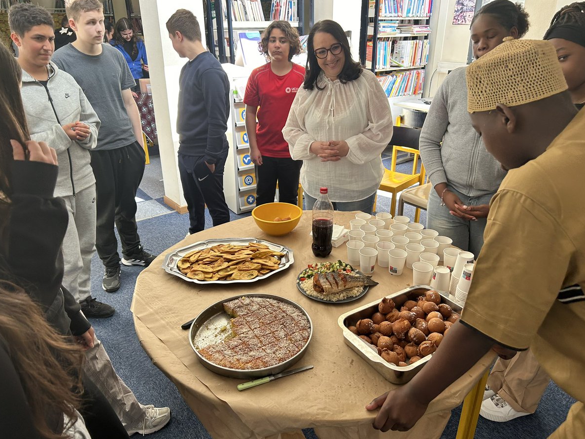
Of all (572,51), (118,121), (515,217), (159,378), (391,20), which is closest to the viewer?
(515,217)

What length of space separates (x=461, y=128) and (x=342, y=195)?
715 mm

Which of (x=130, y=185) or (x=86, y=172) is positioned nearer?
(x=86, y=172)

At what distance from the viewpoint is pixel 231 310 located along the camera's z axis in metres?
1.27

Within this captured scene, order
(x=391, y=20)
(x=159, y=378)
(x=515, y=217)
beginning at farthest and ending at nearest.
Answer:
(x=391, y=20), (x=159, y=378), (x=515, y=217)

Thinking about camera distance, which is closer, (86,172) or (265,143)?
(86,172)

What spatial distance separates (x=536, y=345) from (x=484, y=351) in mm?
139

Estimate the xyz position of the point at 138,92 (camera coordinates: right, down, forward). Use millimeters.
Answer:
(-2342, -1934, 5961)

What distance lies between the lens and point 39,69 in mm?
2047

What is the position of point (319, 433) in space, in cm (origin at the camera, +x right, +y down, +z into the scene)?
(9, 72, 133)

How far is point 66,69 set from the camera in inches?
94.2

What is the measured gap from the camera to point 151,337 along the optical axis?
3.97 feet

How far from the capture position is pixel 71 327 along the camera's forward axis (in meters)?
1.33

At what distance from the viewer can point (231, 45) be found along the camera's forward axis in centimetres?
375

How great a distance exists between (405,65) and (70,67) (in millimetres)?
4547

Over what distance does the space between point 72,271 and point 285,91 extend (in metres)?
1.85

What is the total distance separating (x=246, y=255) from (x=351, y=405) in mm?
765

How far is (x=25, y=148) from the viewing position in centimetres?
104

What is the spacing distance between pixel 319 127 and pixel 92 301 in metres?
1.81

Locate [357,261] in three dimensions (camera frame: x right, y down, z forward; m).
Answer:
(0.26, 0.17, 1.57)

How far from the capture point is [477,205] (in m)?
1.81

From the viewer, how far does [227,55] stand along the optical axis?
3.78 meters

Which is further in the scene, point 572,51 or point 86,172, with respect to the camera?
point 86,172
